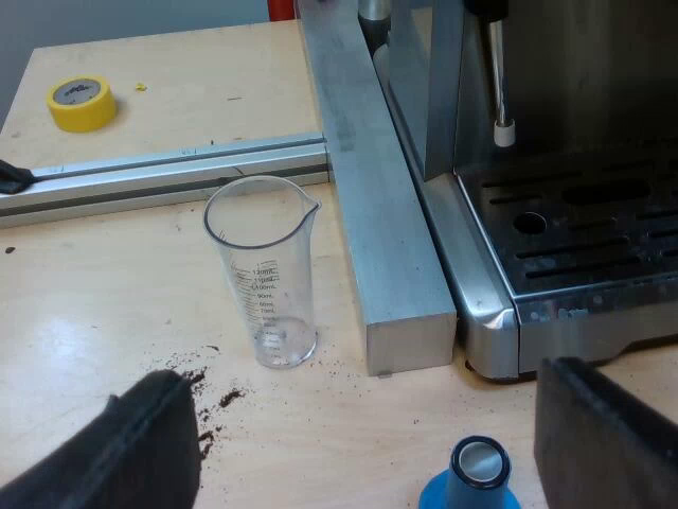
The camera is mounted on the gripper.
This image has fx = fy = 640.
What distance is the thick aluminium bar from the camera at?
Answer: 41.9 cm.
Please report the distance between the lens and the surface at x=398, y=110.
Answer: 47.8 cm.
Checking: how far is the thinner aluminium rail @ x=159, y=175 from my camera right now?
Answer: 49.7 cm.
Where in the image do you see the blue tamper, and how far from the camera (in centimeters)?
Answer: x=470, y=483, 25.1 cm
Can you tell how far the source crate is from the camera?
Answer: No source crate in this image.
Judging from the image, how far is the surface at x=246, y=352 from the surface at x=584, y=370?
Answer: 31.9 cm.
